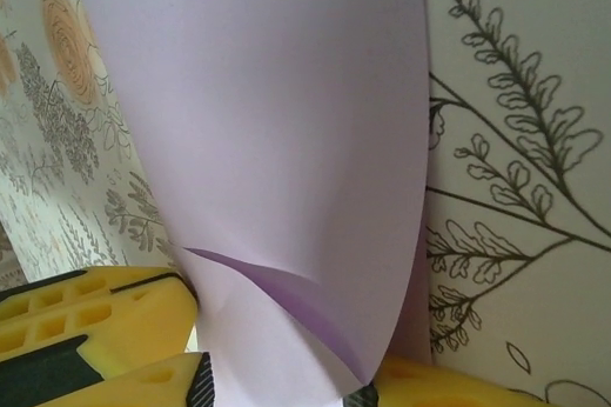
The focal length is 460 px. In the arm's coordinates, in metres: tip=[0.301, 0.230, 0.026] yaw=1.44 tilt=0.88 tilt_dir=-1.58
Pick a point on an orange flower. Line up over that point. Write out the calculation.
Orange flower: at (65, 34)
Spot straight below the gripper: (311, 348)
Error right in the image ≈ -0.126 m
Error up in the image ≈ 0.047 m
Image right, in the arm's axes = (cos(yaw), sin(yaw)) = (cos(1.44), sin(1.44)) = (0.130, 0.991)
Image up, in the arm's axes = (-sin(yaw), cos(yaw)) = (-0.991, 0.130)
Move = error right × image right + error up × image up = -0.126 × (0.130, 0.991) + 0.047 × (-0.991, 0.130) = (-0.063, -0.119) m
Goal = tip + move = (0.301, 0.230) + (-0.063, -0.119) = (0.238, 0.111) m
Distance to move = √((-0.063)² + (-0.119)²) = 0.135 m
Already lined up (within 0.02 m)? 0.135 ≥ 0.02, so no
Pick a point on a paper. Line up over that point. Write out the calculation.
Paper: at (263, 42)
Spot straight below the gripper: (311, 348)
Error right in the image ≈ -0.016 m
Error up in the image ≈ 0.060 m
Image right, in the arm's axes = (cos(yaw), sin(yaw)) = (cos(1.44), sin(1.44)) = (0.130, 0.991)
Image up, in the arm's axes = (-sin(yaw), cos(yaw)) = (-0.991, 0.130)
Move = error right × image right + error up × image up = -0.016 × (0.130, 0.991) + 0.060 × (-0.991, 0.130) = (-0.062, -0.008) m
Goal = tip + move = (0.301, 0.230) + (-0.062, -0.008) = (0.239, 0.222) m
Distance to move = √((-0.062)² + (-0.008)²) = 0.063 m
Already lined up (within 0.02 m)? 0.063 ≥ 0.02, so no
